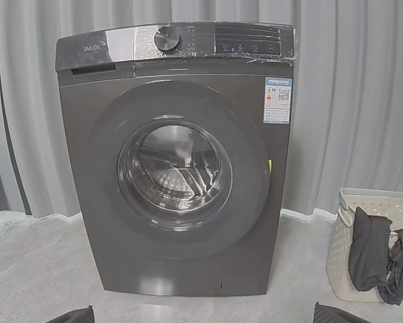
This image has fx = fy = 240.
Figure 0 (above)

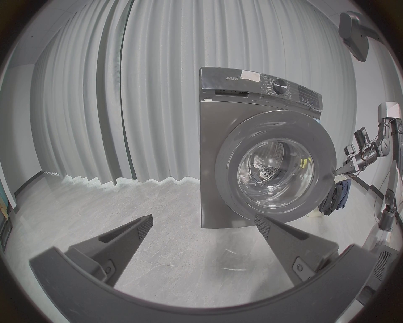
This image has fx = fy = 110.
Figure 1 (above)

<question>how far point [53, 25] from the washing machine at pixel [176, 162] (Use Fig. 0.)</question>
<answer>105.5 cm.</answer>
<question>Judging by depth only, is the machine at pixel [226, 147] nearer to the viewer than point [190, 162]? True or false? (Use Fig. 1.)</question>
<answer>True.</answer>
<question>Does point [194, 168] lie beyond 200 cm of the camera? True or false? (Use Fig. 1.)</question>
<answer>False.</answer>
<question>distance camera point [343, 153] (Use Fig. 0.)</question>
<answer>115.4 cm.</answer>
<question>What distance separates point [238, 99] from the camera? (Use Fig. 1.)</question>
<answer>33.3 cm.</answer>
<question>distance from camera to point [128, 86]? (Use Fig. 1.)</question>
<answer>72.6 cm.</answer>
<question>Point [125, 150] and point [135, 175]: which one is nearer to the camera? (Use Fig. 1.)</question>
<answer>Point [125, 150].</answer>
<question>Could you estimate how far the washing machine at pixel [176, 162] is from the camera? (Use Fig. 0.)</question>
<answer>64.9 cm.</answer>
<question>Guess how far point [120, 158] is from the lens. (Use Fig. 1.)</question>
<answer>97.0 cm.</answer>
